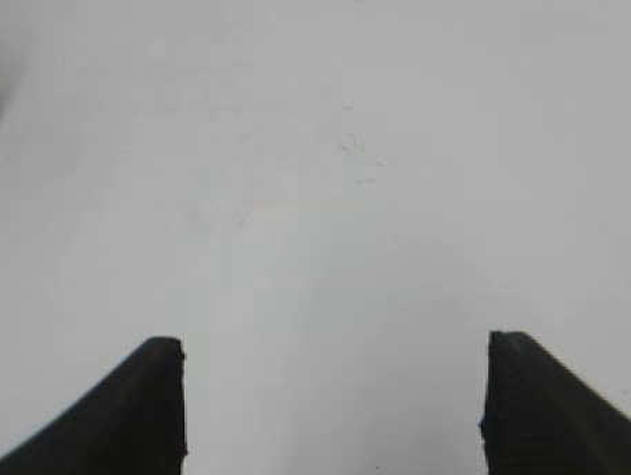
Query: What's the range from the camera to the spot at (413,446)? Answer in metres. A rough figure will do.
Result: 0.34 metres
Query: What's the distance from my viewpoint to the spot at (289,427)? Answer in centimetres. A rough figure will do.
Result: 35 centimetres
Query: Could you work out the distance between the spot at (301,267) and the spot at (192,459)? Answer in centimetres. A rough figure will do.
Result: 13 centimetres
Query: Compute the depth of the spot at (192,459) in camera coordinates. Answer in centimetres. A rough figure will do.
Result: 33 centimetres
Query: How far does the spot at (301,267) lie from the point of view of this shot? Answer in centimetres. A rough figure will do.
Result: 41 centimetres
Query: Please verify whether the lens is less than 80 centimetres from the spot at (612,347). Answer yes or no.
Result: yes
